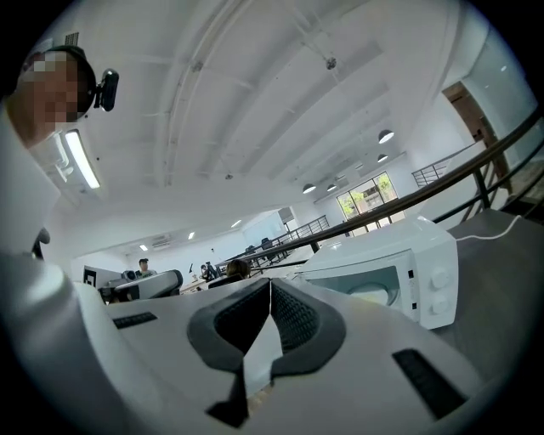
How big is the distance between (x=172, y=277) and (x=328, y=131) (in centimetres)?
522.4

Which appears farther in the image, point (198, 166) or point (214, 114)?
point (198, 166)

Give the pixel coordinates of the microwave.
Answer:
(387, 274)

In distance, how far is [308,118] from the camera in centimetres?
315.7

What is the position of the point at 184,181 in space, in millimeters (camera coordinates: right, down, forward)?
(-2657, -1072, 3432)

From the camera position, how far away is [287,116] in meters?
2.971

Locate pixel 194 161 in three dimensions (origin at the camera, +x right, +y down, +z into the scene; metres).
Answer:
(-2.112, -1.512, 3.041)

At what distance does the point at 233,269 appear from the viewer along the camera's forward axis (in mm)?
1174

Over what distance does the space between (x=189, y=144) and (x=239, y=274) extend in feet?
10.165

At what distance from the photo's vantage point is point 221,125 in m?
2.457

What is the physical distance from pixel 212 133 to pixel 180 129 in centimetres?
85.8

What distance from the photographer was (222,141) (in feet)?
9.502

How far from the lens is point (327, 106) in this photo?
2.818 meters

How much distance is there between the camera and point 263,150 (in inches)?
153.11

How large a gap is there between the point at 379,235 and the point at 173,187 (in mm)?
4412

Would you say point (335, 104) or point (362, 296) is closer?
point (362, 296)

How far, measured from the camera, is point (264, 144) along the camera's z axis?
3714mm

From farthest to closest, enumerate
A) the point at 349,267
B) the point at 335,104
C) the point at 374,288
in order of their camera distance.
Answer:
1. the point at 335,104
2. the point at 374,288
3. the point at 349,267
